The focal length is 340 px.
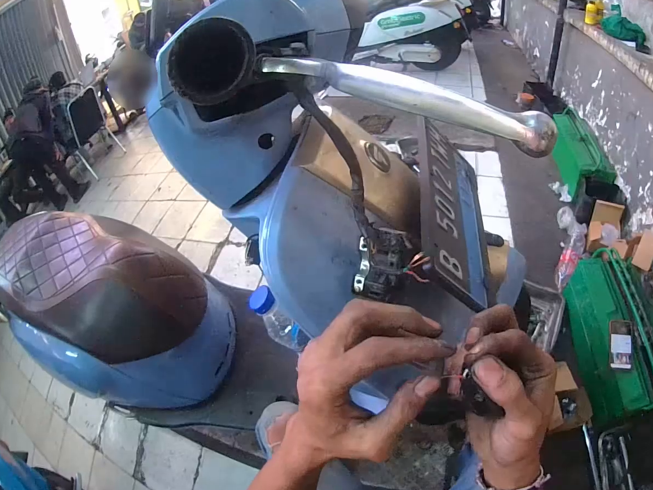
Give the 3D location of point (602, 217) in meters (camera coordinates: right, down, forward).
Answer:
(1.192, -0.131, 1.112)

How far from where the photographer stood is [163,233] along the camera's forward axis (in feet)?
6.488

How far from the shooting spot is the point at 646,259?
0.752 metres

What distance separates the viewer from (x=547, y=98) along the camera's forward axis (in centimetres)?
192.8

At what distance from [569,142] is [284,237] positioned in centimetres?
178.9

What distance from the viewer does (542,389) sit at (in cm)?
19.6

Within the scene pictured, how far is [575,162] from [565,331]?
88.5cm

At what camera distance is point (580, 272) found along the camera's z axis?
0.952 metres

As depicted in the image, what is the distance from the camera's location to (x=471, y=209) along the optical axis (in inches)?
16.85

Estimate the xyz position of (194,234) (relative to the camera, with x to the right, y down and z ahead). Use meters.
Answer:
(-0.765, -0.060, 1.835)

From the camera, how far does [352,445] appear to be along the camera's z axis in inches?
8.11

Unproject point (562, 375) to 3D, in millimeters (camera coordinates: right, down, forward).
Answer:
(733, 430, 829)

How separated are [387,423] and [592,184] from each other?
157.7 centimetres

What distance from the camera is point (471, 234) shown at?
0.393 meters

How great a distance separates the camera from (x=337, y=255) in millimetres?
310

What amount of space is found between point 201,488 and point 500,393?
1.246 metres

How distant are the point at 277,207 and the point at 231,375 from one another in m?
0.691
